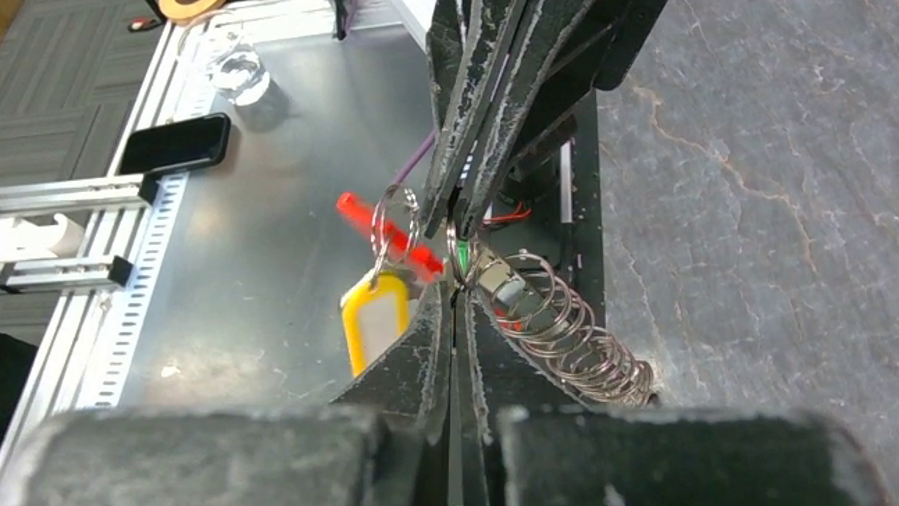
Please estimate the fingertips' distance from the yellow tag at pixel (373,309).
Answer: 3.7 cm from the fingertips.
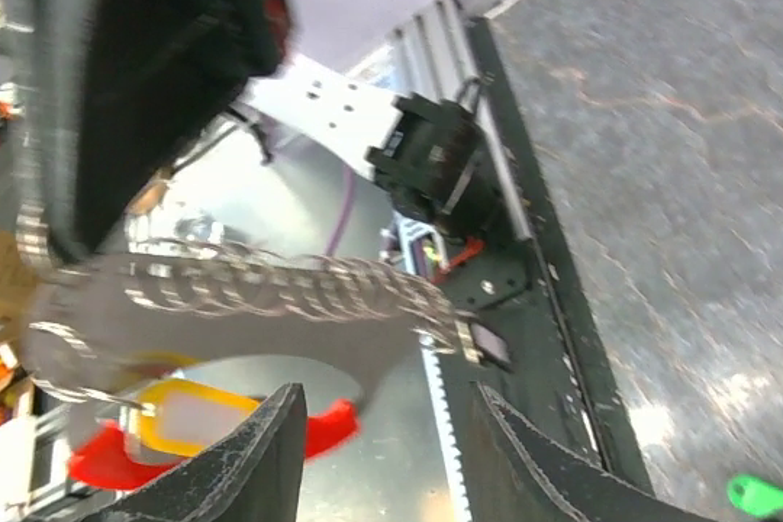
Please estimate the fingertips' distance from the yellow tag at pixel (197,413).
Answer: 7.0 cm from the fingertips.
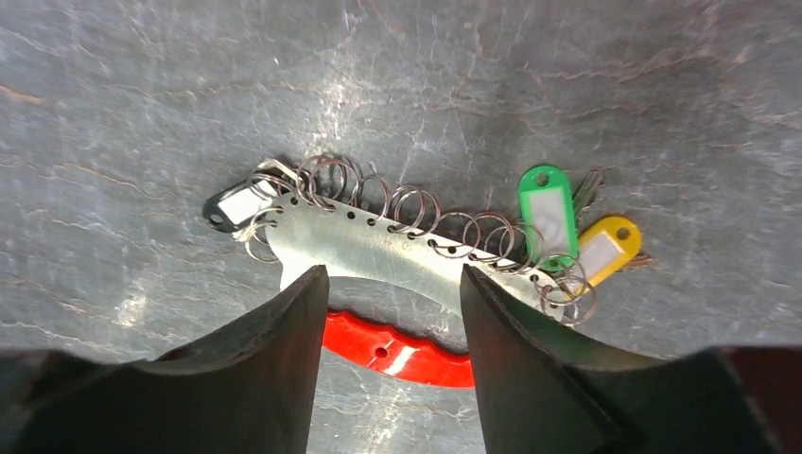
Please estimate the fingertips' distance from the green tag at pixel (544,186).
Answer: 8.2 cm from the fingertips.
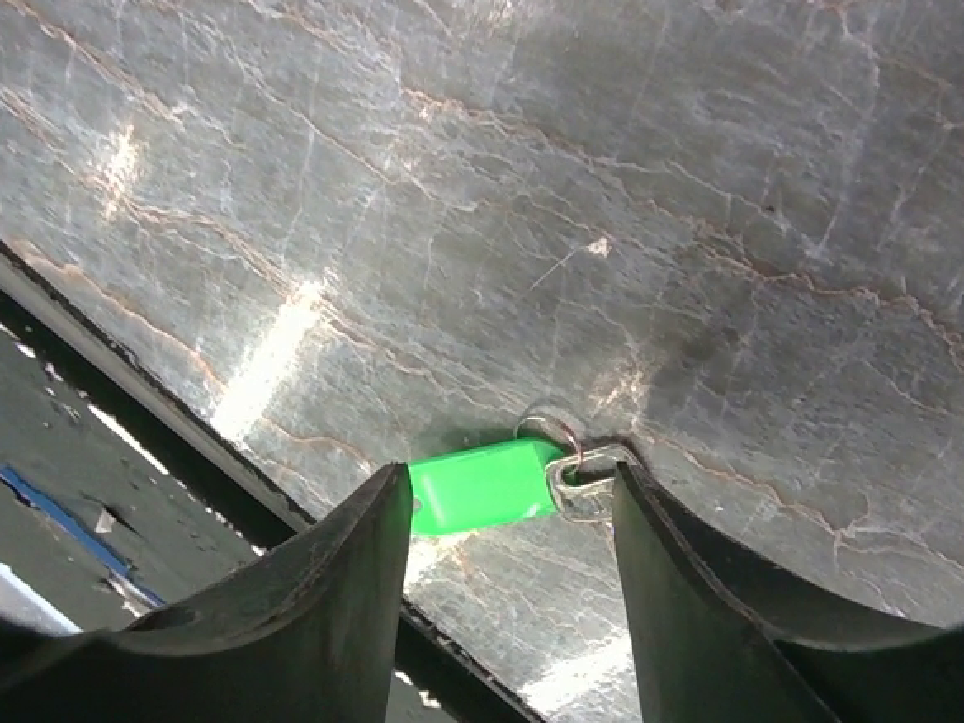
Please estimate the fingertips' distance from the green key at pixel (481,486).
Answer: 2.6 cm from the fingertips.
